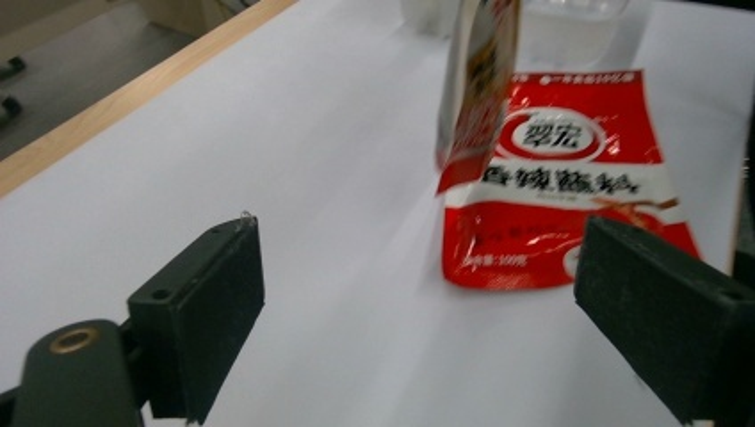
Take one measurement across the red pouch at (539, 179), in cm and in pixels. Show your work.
Real span ≈ 16.7 cm
Edges: (446, 200), (660, 153)
Apparent span = √((660 − 446)² + (200 − 153)²) = 219 px
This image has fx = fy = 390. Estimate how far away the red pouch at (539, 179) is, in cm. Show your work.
Depth = focal length × real span / apparent span = 390 × 16.7 / 219 = 29.7 cm
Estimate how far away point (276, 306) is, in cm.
24.4
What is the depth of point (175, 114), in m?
0.373
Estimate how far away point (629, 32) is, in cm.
39.9
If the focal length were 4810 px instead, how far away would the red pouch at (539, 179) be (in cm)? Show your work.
Depth = focal length × real span / apparent span = 4810 × 16.7 / 219 = 366.8 cm
